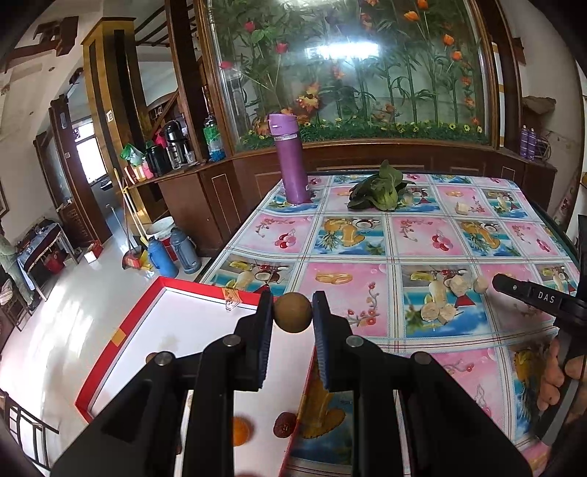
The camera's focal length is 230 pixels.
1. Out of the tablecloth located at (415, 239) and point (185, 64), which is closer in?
tablecloth located at (415, 239)
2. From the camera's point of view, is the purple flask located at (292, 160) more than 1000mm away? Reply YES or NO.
NO
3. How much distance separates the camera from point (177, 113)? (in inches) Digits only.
59.4
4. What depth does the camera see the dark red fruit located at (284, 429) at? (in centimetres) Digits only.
14.8
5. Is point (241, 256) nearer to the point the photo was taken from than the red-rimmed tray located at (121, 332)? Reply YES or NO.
NO
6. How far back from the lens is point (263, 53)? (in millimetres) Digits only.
1004
